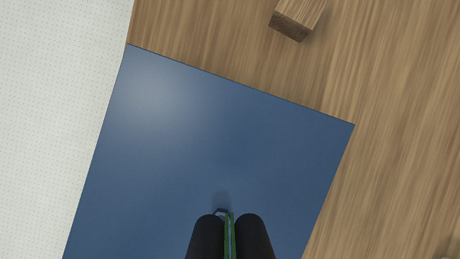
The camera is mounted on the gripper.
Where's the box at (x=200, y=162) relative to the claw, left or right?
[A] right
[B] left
B
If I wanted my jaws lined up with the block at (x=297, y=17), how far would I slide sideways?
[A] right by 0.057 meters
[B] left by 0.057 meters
A
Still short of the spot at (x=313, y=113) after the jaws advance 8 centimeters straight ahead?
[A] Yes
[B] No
B
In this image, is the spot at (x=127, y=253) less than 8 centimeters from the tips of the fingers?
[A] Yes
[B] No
B
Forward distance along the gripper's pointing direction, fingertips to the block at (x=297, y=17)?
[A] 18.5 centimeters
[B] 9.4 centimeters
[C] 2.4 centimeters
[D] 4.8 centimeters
B
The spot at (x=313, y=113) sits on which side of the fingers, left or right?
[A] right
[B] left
A
